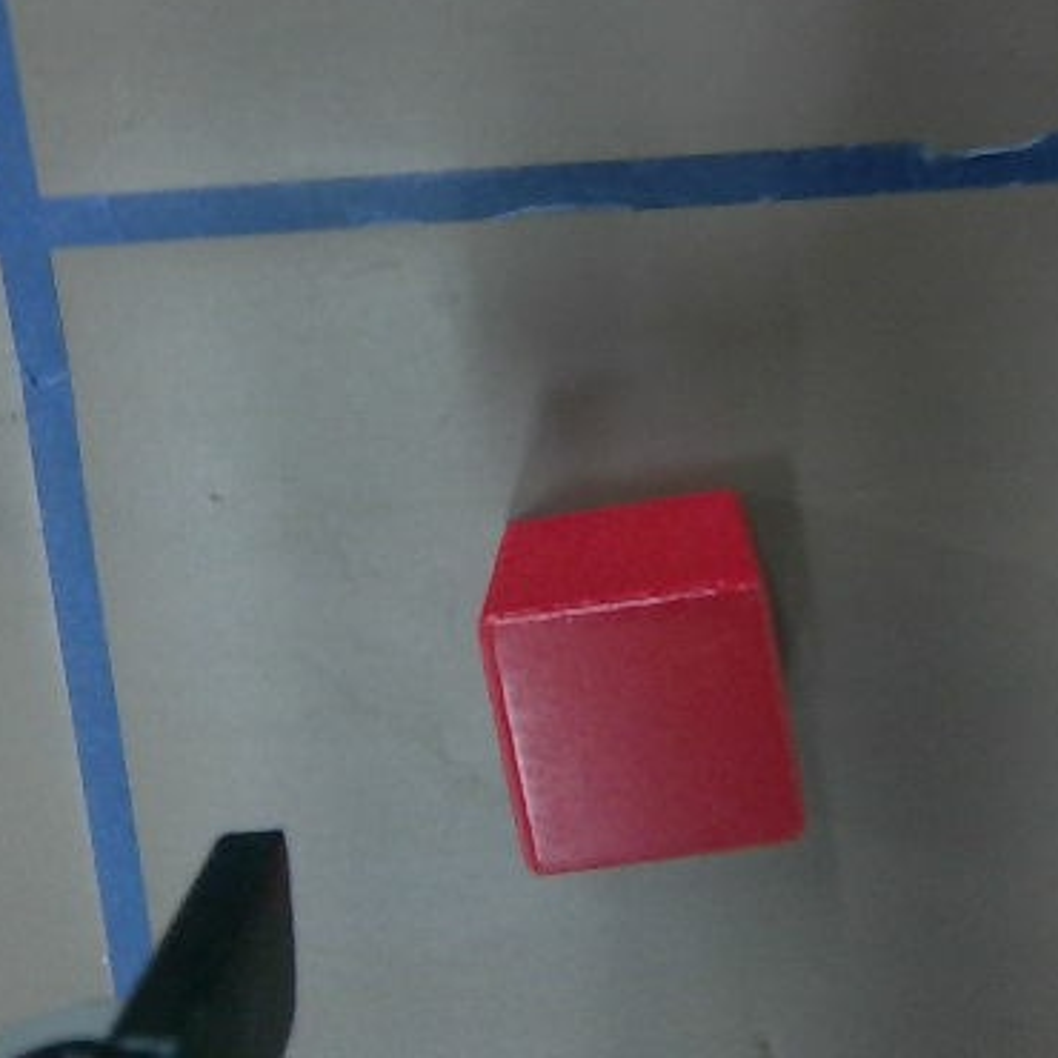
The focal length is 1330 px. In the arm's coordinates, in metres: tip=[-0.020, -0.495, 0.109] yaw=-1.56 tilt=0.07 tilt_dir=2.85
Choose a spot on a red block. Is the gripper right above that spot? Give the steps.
Red block: pixel (636, 679)
Going straight down, the gripper lands at: (667, 664)
Error right in the image ≈ -0.005 m
Error up in the image ≈ -0.003 m
Image right, in the arm's axes = (cos(yaw), sin(yaw)) = (cos(-1.56), sin(-1.56)) = (0.011, -1.000)
Image up, in the arm's axes = (-sin(yaw), cos(yaw)) = (1.000, 0.011)
Move = error right × image right + error up × image up = -0.005 × (0.011, -1.000) + (-0.003) × (1.000, 0.011) = (-0.003, 0.005) m
Goal = tip + move = (-0.020, -0.495) + (-0.003, 0.005) = (-0.023, -0.490) m
Distance to move = √((-0.003)² + 0.005²) = 0.006 m
Lined up (within 0.02 m)? 0.006 < 0.02, so yes
